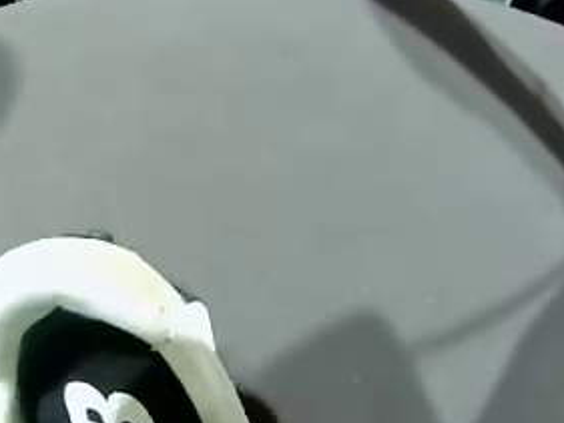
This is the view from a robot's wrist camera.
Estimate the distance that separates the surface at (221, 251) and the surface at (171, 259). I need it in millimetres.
26 millimetres

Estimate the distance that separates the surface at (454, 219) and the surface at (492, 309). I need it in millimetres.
62 millimetres

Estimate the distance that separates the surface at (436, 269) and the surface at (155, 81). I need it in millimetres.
201 millimetres

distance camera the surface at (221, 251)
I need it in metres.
0.211 metres

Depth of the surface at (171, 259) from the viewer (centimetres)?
20.2 centimetres

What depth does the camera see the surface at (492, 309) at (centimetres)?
24.6 centimetres

